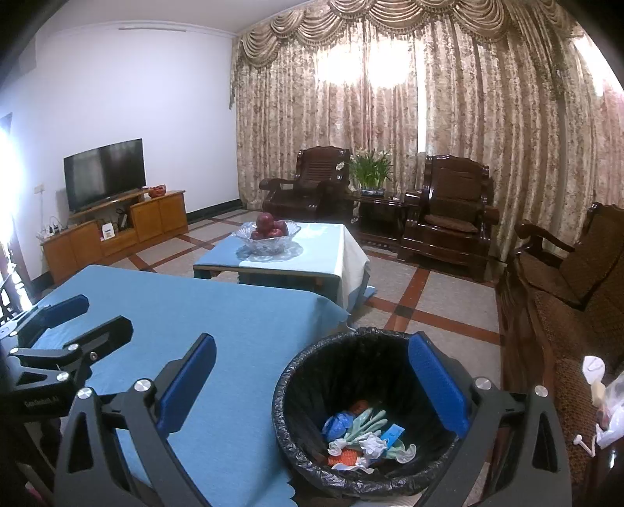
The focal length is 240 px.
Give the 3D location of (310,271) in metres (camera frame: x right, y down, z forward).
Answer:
(-0.006, 0.019, 0.792)

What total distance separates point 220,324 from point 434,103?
9.154 ft

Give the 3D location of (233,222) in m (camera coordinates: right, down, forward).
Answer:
(-1.110, -0.601, 3.216)

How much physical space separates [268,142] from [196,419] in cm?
373.9

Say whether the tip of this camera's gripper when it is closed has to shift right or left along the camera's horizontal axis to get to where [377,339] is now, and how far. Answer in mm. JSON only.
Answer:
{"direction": "right", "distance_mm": 132}

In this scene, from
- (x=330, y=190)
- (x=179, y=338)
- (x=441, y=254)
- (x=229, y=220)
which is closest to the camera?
(x=179, y=338)

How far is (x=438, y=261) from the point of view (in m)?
1.984

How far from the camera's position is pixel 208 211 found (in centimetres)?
361.2

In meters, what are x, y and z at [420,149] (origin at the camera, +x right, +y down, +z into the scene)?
(1.187, -1.281, 2.220)

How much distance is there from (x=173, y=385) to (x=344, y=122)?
3095 mm

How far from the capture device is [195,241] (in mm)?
2609

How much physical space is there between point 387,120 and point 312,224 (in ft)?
6.359

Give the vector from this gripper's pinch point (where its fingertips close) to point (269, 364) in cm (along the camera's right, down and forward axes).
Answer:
(-8.5, 15.9, 30.8)

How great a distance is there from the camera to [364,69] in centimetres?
209.9

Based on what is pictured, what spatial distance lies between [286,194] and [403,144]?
151.2 centimetres

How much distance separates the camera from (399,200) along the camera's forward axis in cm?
205.5

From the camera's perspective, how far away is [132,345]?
44.5 cm

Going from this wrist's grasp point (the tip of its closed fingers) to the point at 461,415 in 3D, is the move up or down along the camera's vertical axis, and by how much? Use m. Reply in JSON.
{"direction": "down", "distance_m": 0.018}

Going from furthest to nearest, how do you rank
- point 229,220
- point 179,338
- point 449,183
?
point 229,220 > point 449,183 > point 179,338

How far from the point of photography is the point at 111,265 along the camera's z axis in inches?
78.91

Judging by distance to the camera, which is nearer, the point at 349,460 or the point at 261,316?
the point at 349,460

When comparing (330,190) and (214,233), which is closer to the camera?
(330,190)

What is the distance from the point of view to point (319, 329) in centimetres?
59.1

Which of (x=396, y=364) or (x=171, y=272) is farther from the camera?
(x=171, y=272)

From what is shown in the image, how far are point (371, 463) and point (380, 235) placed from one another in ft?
6.870

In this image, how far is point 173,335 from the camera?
49.8 centimetres

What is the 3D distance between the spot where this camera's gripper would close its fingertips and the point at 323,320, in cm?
52.3
